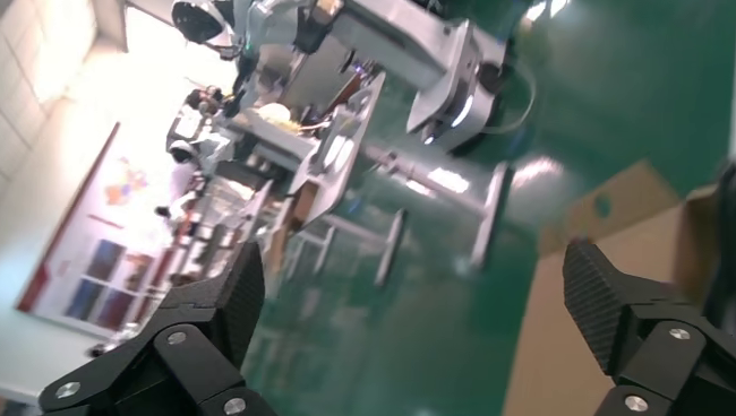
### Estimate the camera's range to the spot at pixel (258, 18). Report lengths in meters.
The depth is 1.77 m.

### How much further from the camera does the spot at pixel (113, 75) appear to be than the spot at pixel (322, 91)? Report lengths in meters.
The spot at pixel (113, 75) is 1.00 m farther back.

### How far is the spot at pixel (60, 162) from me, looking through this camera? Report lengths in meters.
Maybe 7.05 m.

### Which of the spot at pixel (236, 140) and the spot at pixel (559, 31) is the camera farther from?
The spot at pixel (236, 140) lies farther out.

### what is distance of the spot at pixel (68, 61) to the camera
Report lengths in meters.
The spot at pixel (68, 61) sits about 6.93 m away.

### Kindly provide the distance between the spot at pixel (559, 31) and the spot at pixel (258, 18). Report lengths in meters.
Close to 1.35 m.

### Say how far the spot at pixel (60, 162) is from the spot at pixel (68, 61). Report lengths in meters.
About 1.39 m.

